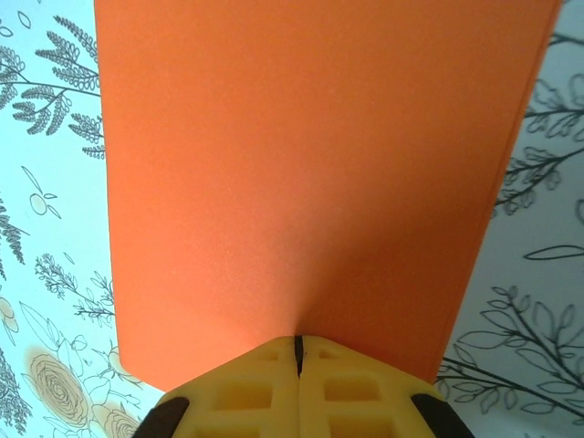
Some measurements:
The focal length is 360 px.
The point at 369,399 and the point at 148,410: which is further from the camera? The point at 148,410 is further.
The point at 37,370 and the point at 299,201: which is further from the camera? The point at 37,370 is further.
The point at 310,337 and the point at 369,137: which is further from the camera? The point at 310,337 is further.
